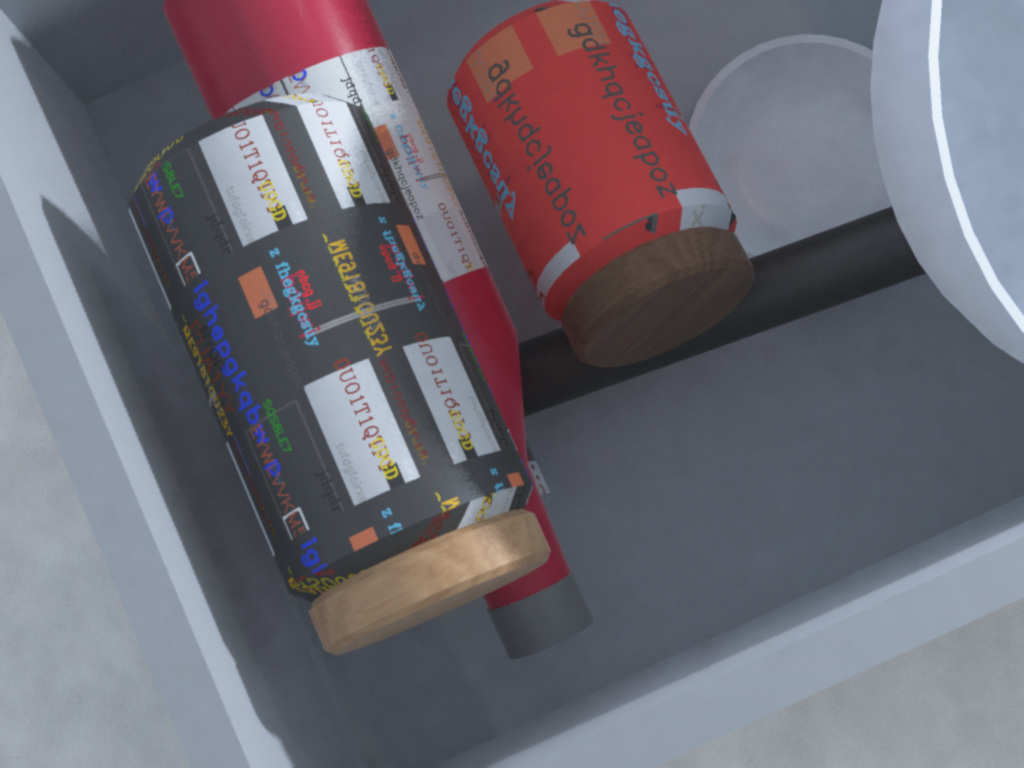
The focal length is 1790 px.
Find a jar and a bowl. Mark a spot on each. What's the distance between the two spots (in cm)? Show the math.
Jar: at (336, 367), depth ≈ 45.8 cm
Bowl: at (792, 139), depth ≈ 65.6 cm
Gap in the image plane ≈ 17.1 cm
Depth gap = 65.6 - 45.8 = 19.8 cm
Straight-line distance = √(gap in the image plane² + depth gap²) = √(17.1² + 19.8²) = 26.2 cm
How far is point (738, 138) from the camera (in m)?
0.656
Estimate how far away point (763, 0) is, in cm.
66.8
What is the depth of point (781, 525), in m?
0.641
